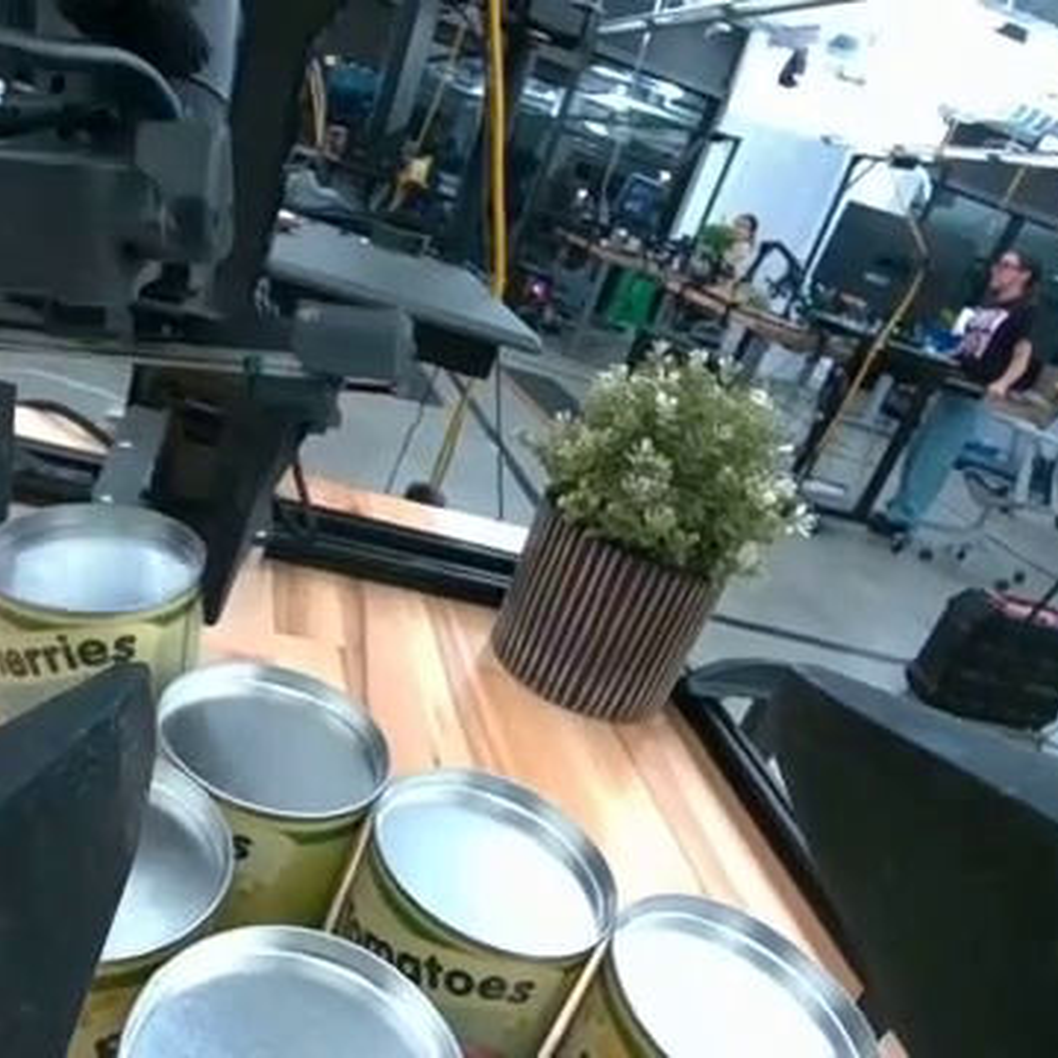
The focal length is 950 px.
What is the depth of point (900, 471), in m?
4.164
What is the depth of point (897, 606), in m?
3.582
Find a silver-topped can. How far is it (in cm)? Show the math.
Position in the image: (268, 736)
Edge pixels: (246, 663), (326, 909)
Size in pixels = √((326 - 246)² + (909 - 663)²) = 259 px
Physical size ≈ 7.6 cm
Distance from the camera = focal length × physical size / size in pixels = 950 × 7.6 / 259 = 27.9 cm
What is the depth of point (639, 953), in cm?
23.1
